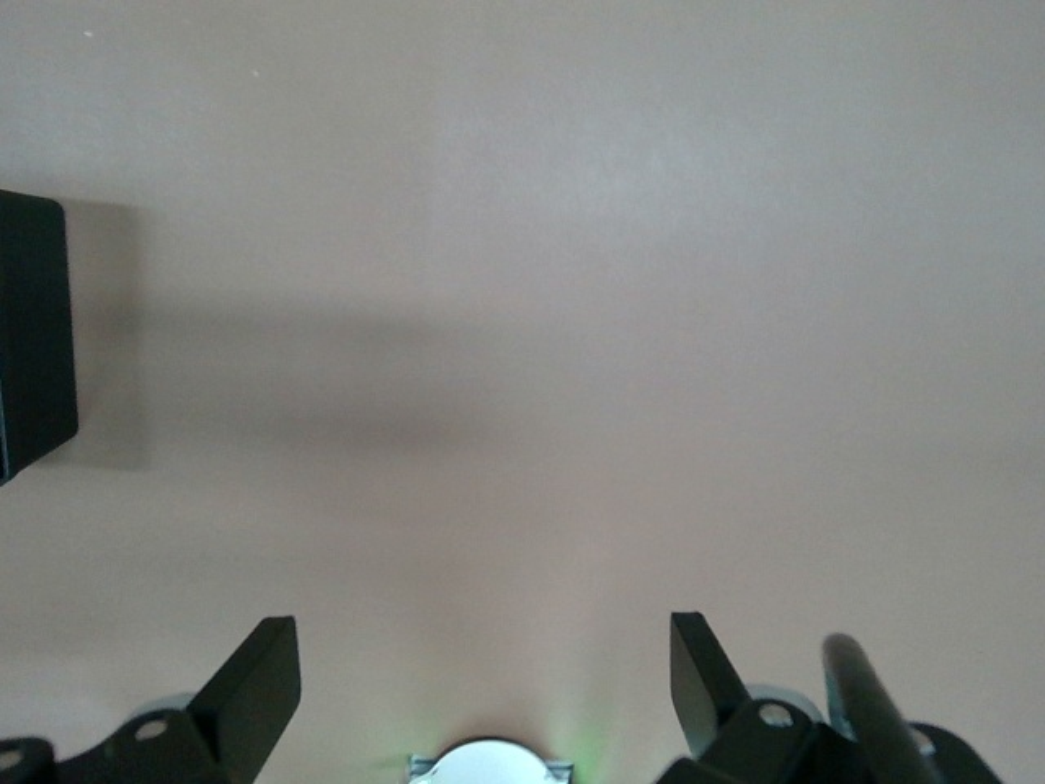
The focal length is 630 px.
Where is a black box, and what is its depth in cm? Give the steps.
Location: (38, 371)
Edges: (39, 198), (39, 458)
Span in pixels = 458 - 198 = 260 px
True span ≈ 22.4 cm
Distance from the camera = focal length · true span / span in pixels = 630 · 22.4 / 260 = 54.3 cm
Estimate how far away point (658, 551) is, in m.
0.659
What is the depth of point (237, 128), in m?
0.552
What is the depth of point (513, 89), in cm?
54.9
